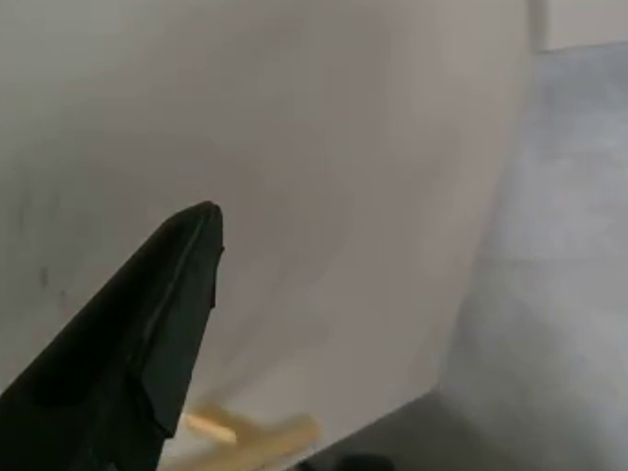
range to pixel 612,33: 58.3cm
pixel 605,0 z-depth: 52.6cm
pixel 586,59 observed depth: 72.7cm
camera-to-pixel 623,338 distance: 64.0cm
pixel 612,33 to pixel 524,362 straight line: 38.0cm
